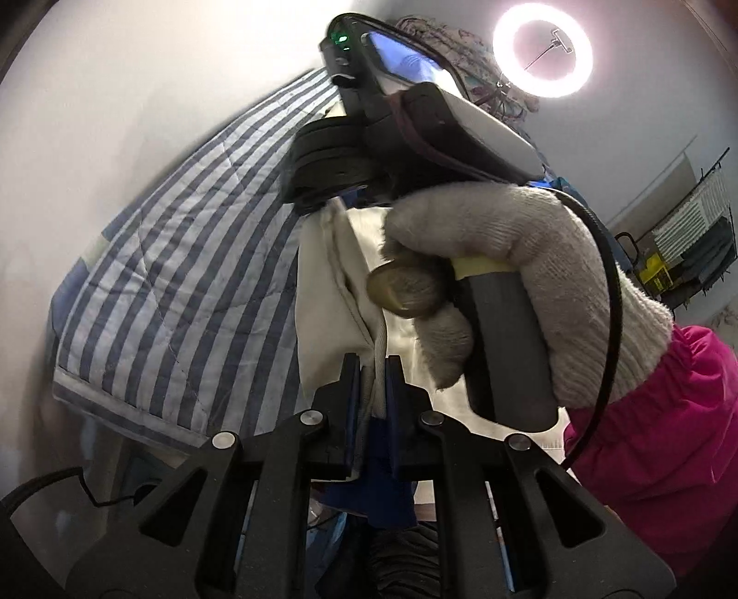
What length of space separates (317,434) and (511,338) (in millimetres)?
61

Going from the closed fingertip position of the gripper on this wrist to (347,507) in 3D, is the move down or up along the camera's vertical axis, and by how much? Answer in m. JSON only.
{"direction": "down", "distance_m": 0.049}

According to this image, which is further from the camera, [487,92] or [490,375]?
[487,92]

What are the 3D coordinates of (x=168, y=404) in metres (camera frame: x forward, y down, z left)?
(0.134, 0.070, 0.125)

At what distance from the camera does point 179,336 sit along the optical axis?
0.156 m

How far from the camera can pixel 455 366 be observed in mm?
90

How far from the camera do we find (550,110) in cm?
120.1

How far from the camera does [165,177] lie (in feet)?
0.706

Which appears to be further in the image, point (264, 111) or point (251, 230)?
point (264, 111)

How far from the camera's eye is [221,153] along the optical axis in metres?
0.244

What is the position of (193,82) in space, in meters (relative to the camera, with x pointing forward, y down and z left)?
(0.189, -0.216, 0.182)

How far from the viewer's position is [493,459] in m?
0.060

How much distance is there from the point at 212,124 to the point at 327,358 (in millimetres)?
334

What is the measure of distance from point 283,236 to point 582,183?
2186mm

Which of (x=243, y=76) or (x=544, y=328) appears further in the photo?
(x=243, y=76)

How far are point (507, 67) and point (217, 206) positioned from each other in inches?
27.07

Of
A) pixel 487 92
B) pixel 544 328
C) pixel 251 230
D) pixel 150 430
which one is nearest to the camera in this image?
pixel 544 328

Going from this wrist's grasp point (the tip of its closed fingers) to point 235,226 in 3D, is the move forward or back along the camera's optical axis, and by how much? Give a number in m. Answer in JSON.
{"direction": "forward", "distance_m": 0.081}

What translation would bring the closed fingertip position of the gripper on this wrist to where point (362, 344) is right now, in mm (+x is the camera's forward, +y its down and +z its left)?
(-1, -11, 3)

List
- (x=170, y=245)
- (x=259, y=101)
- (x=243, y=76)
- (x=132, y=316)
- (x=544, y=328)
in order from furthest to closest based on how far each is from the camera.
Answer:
(x=259, y=101), (x=243, y=76), (x=170, y=245), (x=132, y=316), (x=544, y=328)

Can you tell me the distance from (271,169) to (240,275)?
129 mm

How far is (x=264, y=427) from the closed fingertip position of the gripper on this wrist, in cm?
8.2

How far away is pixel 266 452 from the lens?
0.064 meters

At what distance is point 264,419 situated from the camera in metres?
0.153

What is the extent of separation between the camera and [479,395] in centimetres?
8.3

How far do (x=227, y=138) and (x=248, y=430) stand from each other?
0.295m

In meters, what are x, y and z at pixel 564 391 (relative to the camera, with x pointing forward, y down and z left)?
(0.067, 0.030, -0.058)
